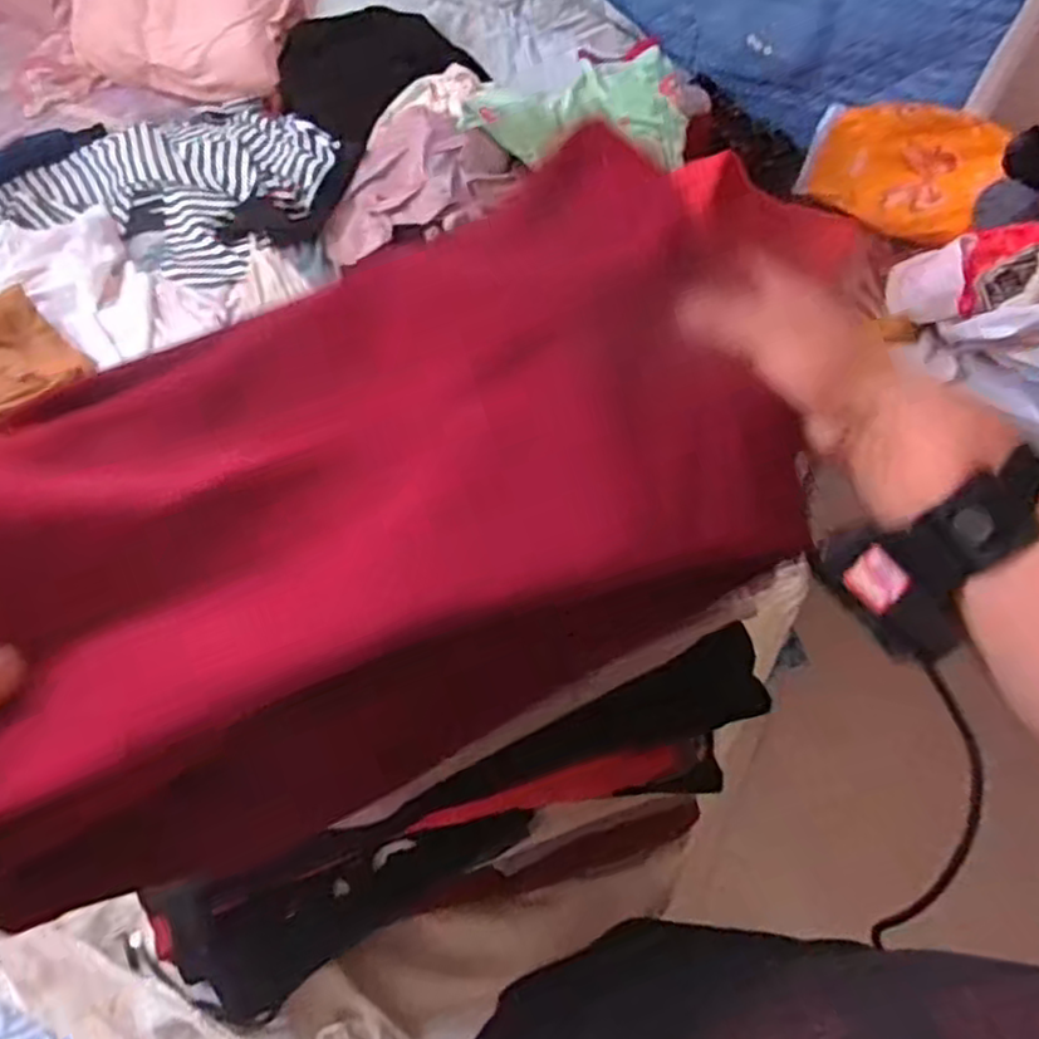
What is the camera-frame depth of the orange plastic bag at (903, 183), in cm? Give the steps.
Opposite edges: (831, 108), (1003, 177)
Actual size parallel to the image plane ≈ 27.8 cm
Size in the image = √((1003 − 831)² + (177 − 108)²) = 185 px
Focal length ≈ 840 px
Distance from the camera = focal length × actual size ÷ size in the image = 840 × 27.8 ÷ 185 = 126.2 cm
